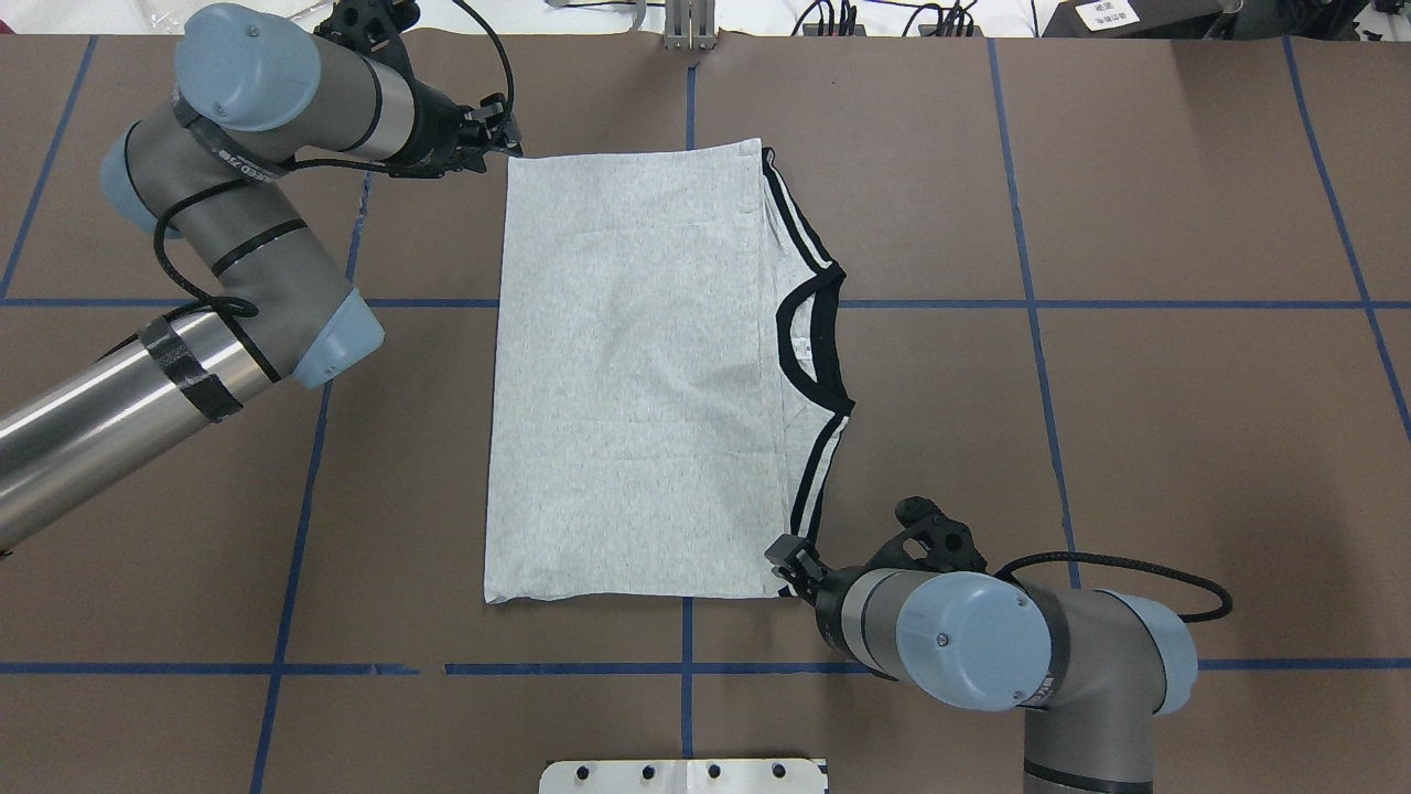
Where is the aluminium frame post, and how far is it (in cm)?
(689, 24), 99.1 cm
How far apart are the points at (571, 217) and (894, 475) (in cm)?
48.1
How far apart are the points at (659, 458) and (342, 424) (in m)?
0.35
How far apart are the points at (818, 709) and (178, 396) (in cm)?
59.9
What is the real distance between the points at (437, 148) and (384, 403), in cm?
32.3
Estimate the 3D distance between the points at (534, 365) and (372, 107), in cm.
35.1
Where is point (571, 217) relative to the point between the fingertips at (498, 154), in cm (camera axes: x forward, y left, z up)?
12.3, -5.4, -3.7
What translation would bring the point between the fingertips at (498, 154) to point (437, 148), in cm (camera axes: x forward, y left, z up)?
-14.7, 1.2, -4.1
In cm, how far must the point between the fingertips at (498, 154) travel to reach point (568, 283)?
16.3
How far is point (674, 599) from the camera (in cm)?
77.9
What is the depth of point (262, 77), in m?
0.48
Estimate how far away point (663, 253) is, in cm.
91.3
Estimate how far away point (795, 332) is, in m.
0.88
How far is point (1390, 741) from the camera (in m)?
0.74
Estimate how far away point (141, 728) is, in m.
0.73
